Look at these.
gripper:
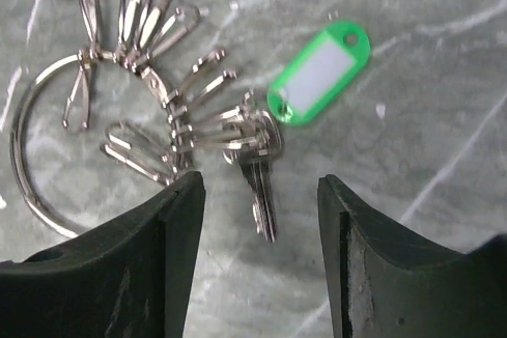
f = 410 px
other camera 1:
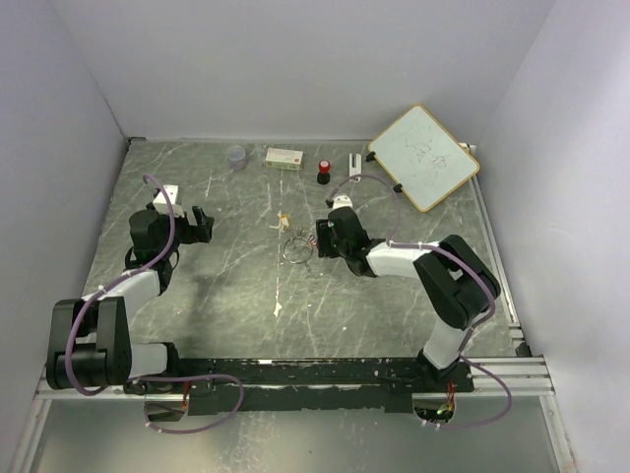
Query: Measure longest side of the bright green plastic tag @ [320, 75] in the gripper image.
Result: approx. 5.0 cm
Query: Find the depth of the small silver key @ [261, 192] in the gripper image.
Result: approx. 16.7 cm
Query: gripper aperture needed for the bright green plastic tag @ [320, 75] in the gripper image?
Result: approx. 2.3 cm
